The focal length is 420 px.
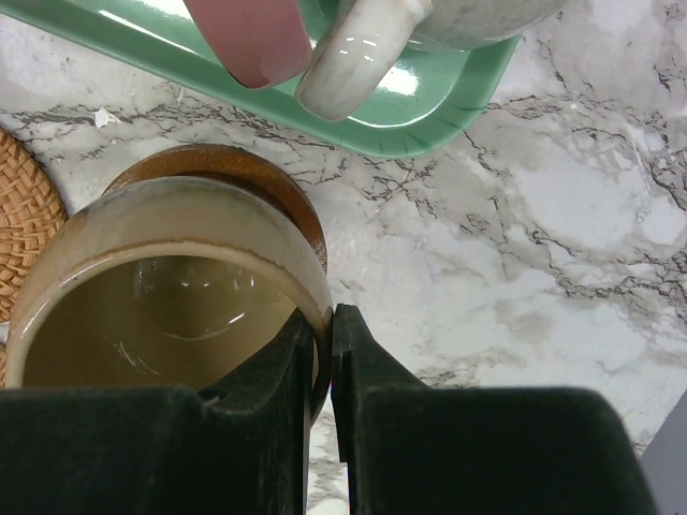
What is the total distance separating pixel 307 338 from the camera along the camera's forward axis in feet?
0.362

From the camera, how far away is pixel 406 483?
0.097 feet

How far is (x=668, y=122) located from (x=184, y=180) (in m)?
0.233

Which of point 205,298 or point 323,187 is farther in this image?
point 323,187

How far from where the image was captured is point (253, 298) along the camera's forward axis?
0.174 m

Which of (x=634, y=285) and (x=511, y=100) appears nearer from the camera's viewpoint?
(x=511, y=100)

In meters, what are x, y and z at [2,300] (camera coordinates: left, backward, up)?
(0.161, -0.196, -0.019)

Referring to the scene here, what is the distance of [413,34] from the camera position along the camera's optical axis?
127mm

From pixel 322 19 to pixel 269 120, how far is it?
0.152 ft

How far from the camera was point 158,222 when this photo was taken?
0.355 ft

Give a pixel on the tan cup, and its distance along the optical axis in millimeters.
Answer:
[162,279], 168 millimeters

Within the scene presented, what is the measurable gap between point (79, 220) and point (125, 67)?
3.55 inches

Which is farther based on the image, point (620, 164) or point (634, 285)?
point (634, 285)

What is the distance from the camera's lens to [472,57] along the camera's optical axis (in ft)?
0.596

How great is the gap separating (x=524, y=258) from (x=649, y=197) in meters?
0.075

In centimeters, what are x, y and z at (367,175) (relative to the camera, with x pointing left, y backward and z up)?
(-1.1, -20.2, 4.0)

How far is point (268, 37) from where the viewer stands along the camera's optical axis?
0.262ft

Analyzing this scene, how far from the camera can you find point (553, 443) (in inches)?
1.23
